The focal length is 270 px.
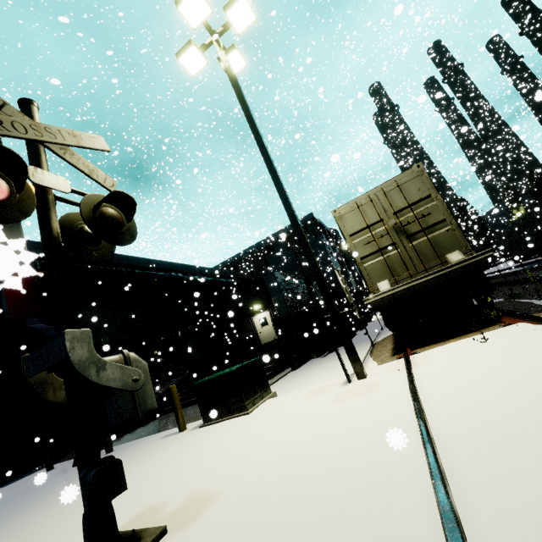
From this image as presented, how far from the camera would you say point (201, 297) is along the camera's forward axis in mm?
25312

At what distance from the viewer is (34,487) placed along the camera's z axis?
730 cm

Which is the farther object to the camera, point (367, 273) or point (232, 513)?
point (367, 273)

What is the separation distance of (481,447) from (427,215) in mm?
5984

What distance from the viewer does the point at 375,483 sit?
203 cm

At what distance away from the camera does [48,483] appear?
23.4 ft

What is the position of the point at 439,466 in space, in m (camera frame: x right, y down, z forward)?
(1.11, 1.29, 1.80)

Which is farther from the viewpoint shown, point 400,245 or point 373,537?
point 400,245

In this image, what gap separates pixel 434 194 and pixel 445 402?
5.57 m

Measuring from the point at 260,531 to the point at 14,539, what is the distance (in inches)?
173

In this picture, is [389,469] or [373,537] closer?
[373,537]

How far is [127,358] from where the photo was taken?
2.84m

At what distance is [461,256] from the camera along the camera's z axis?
6160mm

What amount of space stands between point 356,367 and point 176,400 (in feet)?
15.9

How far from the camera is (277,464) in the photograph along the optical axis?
2965 mm

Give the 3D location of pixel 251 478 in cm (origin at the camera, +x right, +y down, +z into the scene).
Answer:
(-20, 218, 284)

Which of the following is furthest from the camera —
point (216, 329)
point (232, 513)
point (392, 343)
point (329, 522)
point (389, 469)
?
point (216, 329)

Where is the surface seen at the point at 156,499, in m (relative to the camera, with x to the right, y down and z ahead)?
(-1.40, 2.79, 3.31)

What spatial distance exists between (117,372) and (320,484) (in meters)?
2.11

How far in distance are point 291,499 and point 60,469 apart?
33.9ft

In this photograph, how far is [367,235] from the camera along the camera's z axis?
7.42 m

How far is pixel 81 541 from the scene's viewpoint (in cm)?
291

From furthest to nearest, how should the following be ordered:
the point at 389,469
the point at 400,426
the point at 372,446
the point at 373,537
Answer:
the point at 400,426 → the point at 372,446 → the point at 389,469 → the point at 373,537
